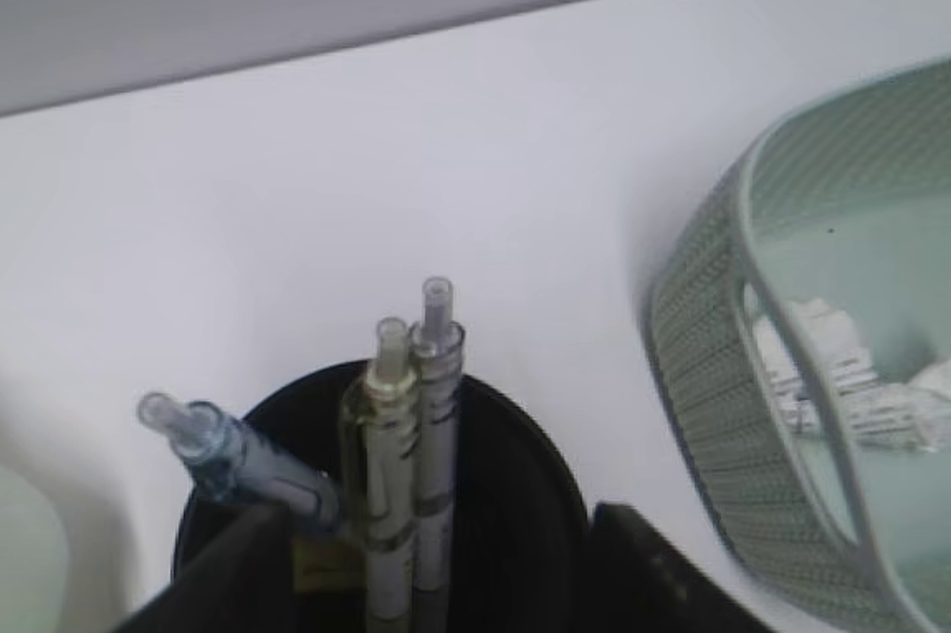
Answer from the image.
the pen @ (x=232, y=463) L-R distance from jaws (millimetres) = left by 36
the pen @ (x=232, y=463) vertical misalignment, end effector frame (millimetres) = up by 6
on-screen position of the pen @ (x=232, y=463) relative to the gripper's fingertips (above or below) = above
